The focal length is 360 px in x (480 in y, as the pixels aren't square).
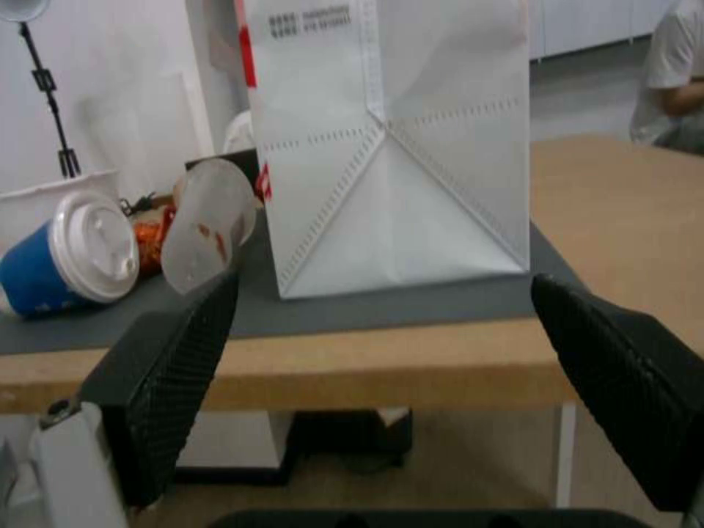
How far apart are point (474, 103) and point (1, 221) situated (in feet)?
2.35

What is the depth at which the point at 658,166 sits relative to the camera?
1.312 feet

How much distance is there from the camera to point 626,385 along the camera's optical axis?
0.08 m

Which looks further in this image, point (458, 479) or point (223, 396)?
point (458, 479)

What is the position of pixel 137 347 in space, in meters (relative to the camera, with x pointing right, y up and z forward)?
(-0.048, -0.013, 0.078)

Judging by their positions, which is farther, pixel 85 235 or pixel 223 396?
pixel 85 235

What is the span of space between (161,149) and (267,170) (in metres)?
0.75

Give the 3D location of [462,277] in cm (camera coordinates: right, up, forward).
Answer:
(8.1, -0.6, 26.1)

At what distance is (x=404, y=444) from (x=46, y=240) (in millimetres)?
998

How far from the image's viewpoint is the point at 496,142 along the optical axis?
239 mm

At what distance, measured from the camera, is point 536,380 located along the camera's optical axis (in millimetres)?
176

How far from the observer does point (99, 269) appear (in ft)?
1.12

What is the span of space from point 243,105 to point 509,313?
97.2 cm

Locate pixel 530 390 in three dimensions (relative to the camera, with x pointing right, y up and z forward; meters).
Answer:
(0.089, -0.047, 0.178)

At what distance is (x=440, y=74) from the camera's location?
23.6cm

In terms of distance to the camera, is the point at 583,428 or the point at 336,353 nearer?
the point at 336,353

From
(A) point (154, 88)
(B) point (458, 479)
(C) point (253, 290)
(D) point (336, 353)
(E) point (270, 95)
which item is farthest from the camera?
(B) point (458, 479)

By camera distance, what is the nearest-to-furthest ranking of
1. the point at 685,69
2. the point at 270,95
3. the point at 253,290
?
the point at 270,95
the point at 253,290
the point at 685,69

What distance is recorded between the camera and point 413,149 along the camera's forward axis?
9.89 inches

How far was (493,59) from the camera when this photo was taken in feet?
0.75

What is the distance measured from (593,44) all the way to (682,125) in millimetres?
938

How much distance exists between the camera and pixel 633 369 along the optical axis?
0.08 meters

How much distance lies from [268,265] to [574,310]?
311mm
